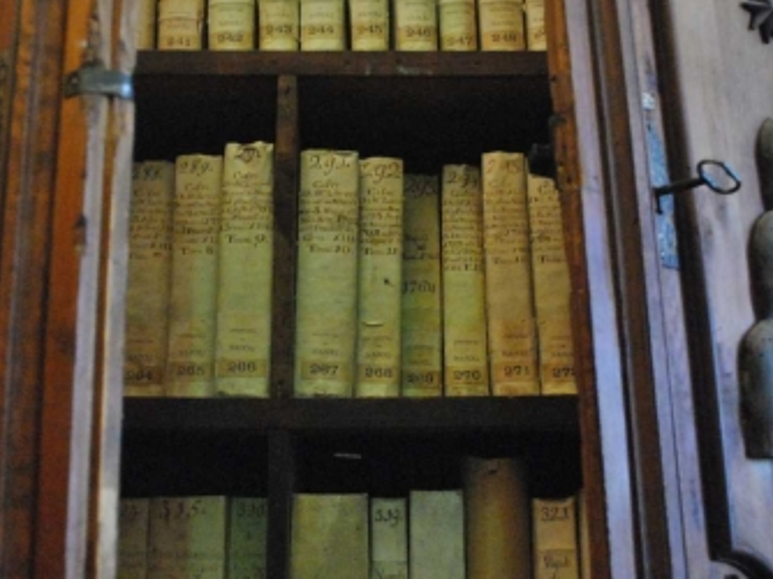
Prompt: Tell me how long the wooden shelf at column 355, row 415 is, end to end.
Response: Maybe 54 cm.

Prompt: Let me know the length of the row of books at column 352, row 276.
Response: My estimate is 56 cm.

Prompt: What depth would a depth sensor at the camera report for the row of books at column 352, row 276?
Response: 192 cm.

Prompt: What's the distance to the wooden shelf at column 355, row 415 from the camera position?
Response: I'd estimate 182 cm.

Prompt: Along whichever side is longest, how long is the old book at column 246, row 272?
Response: around 31 cm

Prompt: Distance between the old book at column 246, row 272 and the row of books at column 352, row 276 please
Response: Somewhere around 13 cm.

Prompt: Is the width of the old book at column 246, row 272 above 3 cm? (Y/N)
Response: Y.

